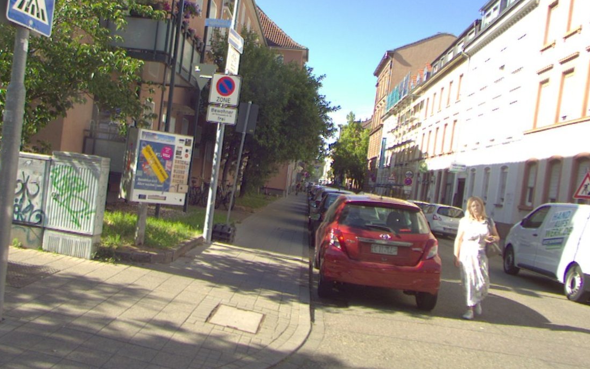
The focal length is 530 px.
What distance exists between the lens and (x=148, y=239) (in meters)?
8.62

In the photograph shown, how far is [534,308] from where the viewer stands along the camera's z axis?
948 centimetres

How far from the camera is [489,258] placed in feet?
25.8

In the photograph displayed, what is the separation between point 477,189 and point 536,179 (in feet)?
26.1

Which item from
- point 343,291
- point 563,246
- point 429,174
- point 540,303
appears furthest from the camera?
point 429,174

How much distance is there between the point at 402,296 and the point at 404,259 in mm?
1605

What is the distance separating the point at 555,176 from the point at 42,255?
21732 mm

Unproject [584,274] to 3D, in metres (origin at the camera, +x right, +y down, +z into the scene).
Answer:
(5.45, 1.67, 11.16)

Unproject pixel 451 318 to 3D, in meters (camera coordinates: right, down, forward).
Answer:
(2.11, 1.78, 7.73)

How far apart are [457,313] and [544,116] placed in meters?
19.7

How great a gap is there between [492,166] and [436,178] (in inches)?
491

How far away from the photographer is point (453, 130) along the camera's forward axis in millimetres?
39898

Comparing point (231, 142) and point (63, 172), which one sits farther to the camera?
point (231, 142)

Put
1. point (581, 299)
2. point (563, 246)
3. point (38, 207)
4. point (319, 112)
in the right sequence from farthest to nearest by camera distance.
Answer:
point (319, 112), point (563, 246), point (581, 299), point (38, 207)

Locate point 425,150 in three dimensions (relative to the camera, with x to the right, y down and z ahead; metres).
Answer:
(10.99, -2.84, 48.33)

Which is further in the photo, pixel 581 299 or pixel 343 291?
pixel 581 299

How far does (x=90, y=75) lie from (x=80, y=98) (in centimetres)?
40

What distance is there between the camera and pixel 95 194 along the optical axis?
704 cm

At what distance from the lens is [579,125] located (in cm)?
2169

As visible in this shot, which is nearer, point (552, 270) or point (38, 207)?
point (38, 207)

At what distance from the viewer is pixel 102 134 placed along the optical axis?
11.9 m

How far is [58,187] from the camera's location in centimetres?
706

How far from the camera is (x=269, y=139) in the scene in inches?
788
